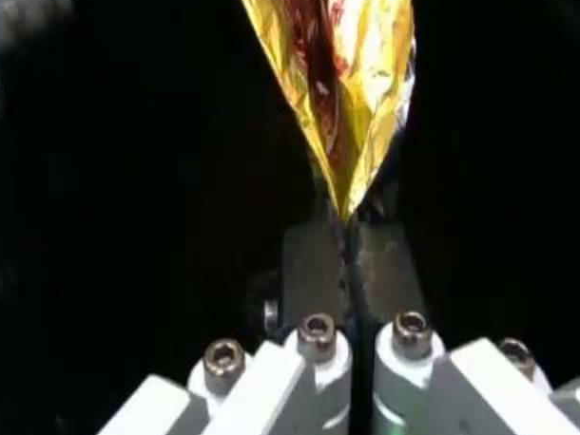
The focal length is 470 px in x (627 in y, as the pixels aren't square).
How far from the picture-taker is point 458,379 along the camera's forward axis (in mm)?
76

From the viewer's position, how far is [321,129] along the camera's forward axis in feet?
0.386

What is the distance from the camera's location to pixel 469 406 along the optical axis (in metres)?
0.074

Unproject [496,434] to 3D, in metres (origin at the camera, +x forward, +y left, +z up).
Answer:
(0.068, -0.031, -0.024)

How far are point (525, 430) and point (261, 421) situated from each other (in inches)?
1.48

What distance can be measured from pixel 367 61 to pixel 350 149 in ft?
0.054

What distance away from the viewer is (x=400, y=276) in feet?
0.343

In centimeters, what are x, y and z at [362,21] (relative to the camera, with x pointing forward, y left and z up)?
(11.1, -1.8, 3.6)

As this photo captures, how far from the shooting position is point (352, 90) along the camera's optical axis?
0.365 feet

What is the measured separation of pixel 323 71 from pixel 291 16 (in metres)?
0.013

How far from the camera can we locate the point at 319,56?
0.377 feet

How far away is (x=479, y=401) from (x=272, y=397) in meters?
0.032

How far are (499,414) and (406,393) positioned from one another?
0.073 feet

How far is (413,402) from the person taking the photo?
87 millimetres

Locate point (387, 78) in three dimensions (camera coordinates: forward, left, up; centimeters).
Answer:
(11.2, -2.4, 2.5)

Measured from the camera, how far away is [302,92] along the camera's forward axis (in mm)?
116

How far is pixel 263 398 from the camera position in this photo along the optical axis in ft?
0.239
